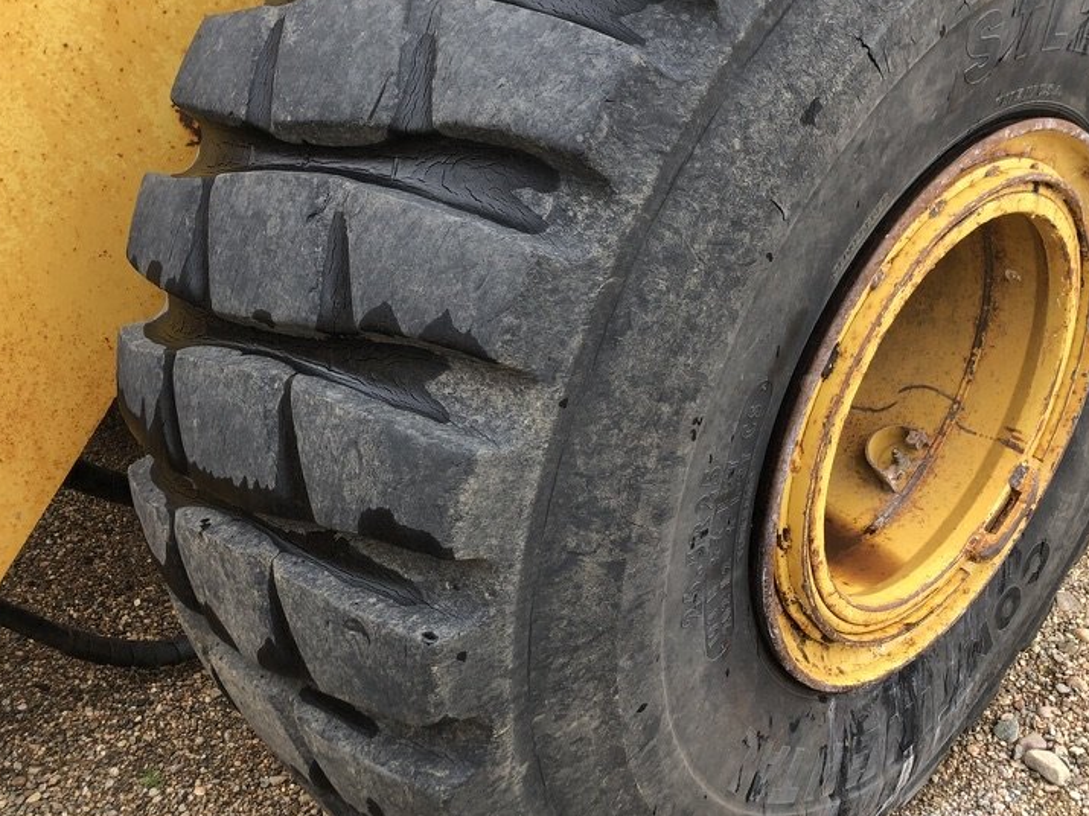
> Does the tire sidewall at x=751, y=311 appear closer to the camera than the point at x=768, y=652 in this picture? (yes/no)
yes
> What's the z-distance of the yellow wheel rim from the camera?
186 cm
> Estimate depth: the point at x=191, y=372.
135 cm
